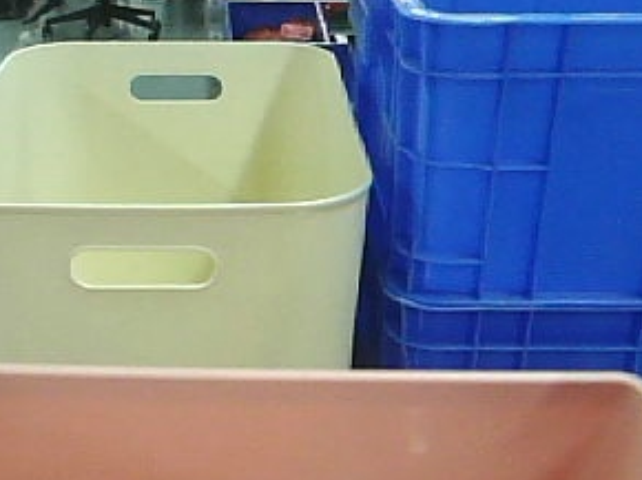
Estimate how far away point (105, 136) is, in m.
0.909
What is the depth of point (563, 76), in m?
0.558
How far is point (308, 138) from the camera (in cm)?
89.3
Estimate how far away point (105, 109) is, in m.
0.901
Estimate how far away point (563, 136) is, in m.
0.574
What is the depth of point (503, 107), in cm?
56.6
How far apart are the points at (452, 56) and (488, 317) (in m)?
0.149
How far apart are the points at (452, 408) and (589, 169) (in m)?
0.215
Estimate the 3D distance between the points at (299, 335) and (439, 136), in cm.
13.1
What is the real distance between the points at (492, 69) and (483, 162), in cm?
4.9
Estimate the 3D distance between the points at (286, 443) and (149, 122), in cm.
51.0
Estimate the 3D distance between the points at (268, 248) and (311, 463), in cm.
14.6
